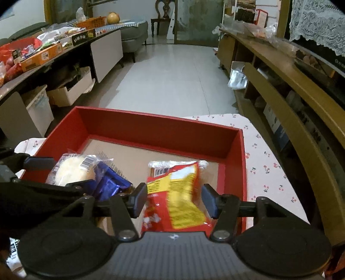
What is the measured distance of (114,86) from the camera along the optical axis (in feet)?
3.426

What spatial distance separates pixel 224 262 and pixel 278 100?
18.81 inches

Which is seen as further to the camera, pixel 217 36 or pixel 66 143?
pixel 217 36

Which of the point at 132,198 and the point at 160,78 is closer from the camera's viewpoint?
the point at 132,198

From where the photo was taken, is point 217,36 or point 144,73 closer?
point 144,73

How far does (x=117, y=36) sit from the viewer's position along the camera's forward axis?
39.87 inches

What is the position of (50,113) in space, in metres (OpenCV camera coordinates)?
(-0.547, -0.159, 0.541)

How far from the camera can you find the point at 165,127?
0.238m

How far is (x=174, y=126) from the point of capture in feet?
0.763

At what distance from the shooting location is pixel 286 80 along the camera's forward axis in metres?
0.299

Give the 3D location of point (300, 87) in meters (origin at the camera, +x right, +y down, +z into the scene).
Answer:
(0.284, -0.139, 0.255)

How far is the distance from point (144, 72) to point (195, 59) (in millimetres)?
640

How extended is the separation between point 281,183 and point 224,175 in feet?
0.376

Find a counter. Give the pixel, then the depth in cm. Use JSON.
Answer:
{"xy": [265, 172], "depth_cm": 24.9}

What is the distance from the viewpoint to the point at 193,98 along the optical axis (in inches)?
36.85

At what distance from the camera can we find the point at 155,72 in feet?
3.950

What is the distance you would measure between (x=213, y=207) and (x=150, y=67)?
56.39 inches

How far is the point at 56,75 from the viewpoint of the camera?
22.46 inches
